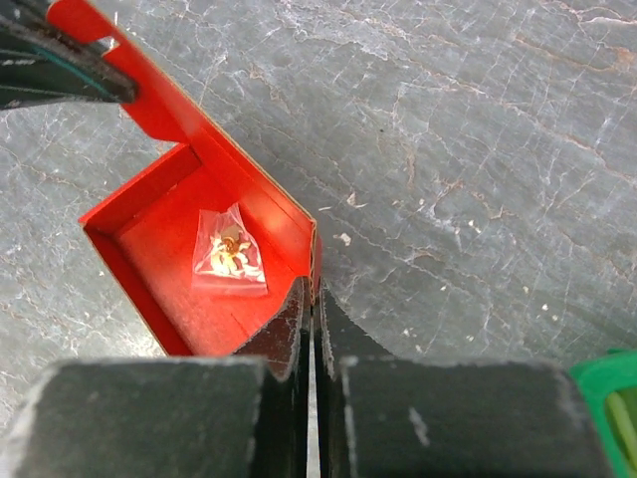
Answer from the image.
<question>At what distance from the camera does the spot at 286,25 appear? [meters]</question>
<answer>0.280 meters</answer>
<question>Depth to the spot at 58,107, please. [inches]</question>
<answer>11.1 inches</answer>
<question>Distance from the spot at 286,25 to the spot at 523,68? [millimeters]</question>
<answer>165 millimeters</answer>
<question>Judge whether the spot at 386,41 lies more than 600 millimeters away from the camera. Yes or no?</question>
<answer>No</answer>
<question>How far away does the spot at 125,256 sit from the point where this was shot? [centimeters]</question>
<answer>24.0 centimeters</answer>
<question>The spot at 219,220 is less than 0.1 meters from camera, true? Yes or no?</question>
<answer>No</answer>
